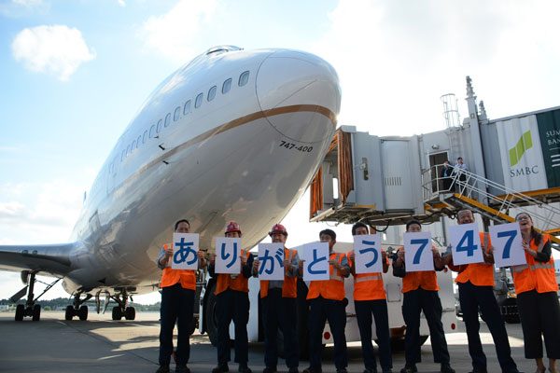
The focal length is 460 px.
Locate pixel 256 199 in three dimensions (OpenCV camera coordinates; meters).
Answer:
(-0.35, 0.19, 6.82)

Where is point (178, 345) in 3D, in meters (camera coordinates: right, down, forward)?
(-1.13, 1.78, 5.11)

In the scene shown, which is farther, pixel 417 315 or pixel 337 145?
pixel 337 145

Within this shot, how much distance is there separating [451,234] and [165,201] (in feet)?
14.7

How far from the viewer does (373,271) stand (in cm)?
515

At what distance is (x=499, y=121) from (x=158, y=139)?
36.6ft

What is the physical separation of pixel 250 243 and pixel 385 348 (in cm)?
350

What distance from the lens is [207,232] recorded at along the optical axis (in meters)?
7.44

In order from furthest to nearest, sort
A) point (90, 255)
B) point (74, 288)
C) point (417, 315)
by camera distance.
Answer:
point (74, 288), point (90, 255), point (417, 315)

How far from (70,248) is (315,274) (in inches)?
465

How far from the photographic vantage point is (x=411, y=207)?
14.8 metres

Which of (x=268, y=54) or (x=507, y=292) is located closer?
(x=268, y=54)

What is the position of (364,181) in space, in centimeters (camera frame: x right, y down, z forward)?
(269, -16, 1455)

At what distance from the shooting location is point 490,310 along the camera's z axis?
4746mm

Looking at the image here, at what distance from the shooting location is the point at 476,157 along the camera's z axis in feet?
47.0

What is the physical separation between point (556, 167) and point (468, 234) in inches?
411

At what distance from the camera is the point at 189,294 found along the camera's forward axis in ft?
17.6

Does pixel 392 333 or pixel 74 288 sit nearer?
pixel 392 333

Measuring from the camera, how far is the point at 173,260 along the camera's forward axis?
5285 millimetres

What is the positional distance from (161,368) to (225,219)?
2.73 metres

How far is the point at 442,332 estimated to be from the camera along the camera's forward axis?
525cm

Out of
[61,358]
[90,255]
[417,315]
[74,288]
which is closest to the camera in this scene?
[417,315]

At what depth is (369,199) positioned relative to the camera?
14461mm
